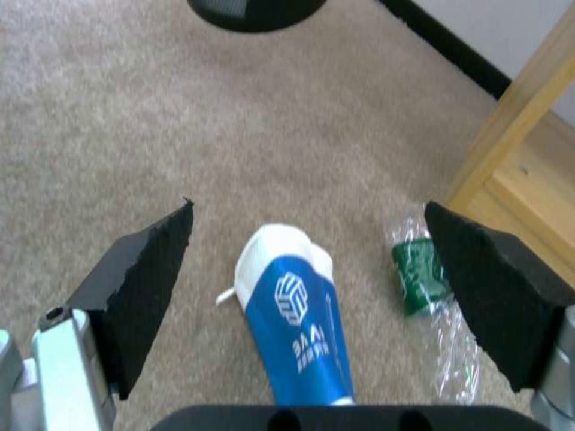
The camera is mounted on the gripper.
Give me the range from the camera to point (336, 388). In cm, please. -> 18 cm
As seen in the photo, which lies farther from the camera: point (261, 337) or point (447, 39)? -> Point (447, 39)
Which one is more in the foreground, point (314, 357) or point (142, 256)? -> Point (142, 256)
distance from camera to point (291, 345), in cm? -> 19 cm
